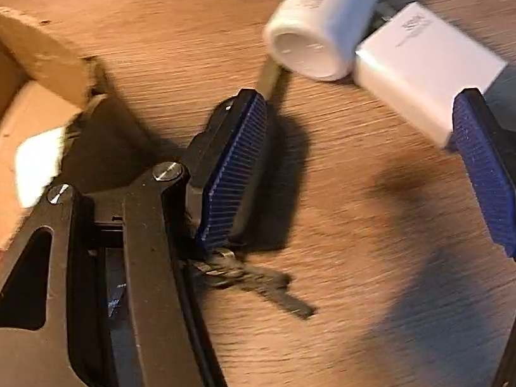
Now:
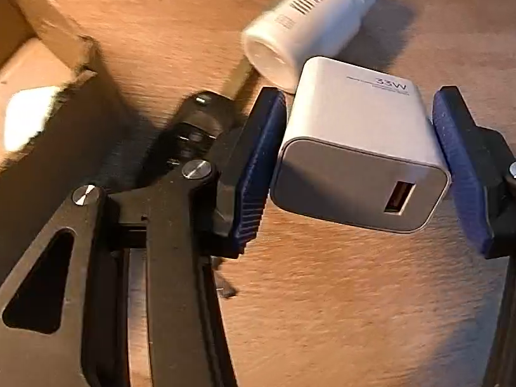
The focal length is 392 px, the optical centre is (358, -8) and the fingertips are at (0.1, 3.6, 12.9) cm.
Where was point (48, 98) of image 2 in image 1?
[56, 140]
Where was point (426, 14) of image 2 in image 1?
out of view
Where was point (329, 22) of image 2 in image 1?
out of view
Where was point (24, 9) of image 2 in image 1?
[13, 49]
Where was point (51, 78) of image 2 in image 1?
[55, 119]
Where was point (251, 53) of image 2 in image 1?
[276, 48]
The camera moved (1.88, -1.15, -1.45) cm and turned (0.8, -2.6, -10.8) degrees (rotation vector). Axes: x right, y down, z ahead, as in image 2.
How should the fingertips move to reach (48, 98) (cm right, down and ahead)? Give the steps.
In image 1: (56, 140)
Lens distortion: too large to triangulate
Depth by eye ≈ 14.6 cm
Right of the camera ≈ -15.7 cm
Down from the camera ≈ 5.4 cm
Offset = (right, down, depth) - fingertips = (-15.7, 5.4, 14.6) - (0.1, 3.6, 12.9) = (-15.8, 1.8, 1.7) cm
Between the fingers? no
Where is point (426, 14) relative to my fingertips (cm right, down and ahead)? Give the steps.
In image 1: out of view, so can't triangulate
Depth by eye ≈ 25.7 cm
Right of the camera = (x - centre x) · depth / focal length = (426 - 358) · 25.7 / 392 = 4.5 cm
Down from the camera = (y - centre y) · depth / focal length = (14 - (-8)) · 25.7 / 392 = 1.4 cm
Offset = (right, down, depth) - fingertips = (4.5, 1.4, 25.7) - (0.1, 3.6, 12.9) = (4.4, -2.2, 12.8) cm
Between the fingers? no
